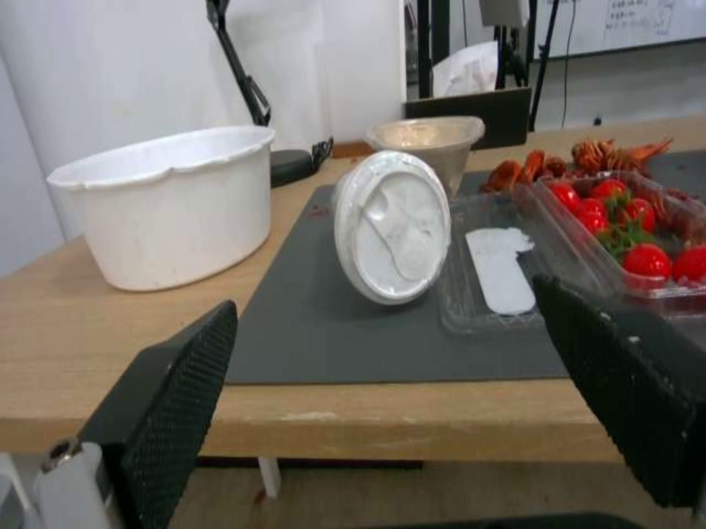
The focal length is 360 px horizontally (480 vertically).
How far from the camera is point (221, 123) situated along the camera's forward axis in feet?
2.690

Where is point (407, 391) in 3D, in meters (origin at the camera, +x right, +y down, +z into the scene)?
(0.033, 0.055, 0.210)

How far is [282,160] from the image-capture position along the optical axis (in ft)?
2.170

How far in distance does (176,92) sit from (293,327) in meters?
0.717

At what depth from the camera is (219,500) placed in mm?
1070

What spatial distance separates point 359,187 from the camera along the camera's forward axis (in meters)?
0.247

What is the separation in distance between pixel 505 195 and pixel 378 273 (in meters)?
0.215

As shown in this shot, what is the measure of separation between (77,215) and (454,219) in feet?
1.230

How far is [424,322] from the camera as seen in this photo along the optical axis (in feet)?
0.847

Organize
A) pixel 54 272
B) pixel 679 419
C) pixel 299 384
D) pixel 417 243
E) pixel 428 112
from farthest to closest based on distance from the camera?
pixel 428 112
pixel 54 272
pixel 417 243
pixel 299 384
pixel 679 419

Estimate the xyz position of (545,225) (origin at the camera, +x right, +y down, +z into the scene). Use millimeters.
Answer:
(179, -29, 330)

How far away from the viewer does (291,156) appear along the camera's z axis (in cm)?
67.6

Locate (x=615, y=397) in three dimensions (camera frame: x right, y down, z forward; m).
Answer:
(0.060, 0.022, 0.081)

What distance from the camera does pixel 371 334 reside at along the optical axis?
0.840 feet

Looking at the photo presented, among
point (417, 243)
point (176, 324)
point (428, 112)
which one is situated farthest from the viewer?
point (428, 112)

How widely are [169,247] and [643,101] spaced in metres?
3.208

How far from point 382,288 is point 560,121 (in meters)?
2.861

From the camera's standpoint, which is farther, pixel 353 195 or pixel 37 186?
pixel 37 186

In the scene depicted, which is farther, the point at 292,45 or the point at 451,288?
the point at 292,45

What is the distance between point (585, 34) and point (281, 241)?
2576 millimetres

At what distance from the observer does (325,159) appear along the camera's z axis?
2.468ft

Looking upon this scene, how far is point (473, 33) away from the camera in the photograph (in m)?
2.244

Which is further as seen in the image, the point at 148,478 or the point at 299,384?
the point at 299,384
